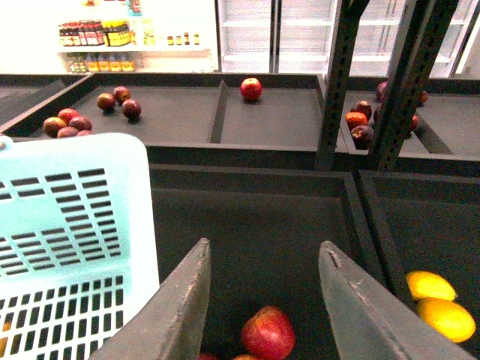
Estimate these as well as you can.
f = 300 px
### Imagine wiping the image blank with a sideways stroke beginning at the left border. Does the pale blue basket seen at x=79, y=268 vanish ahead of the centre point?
yes

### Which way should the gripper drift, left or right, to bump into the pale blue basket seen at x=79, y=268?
left

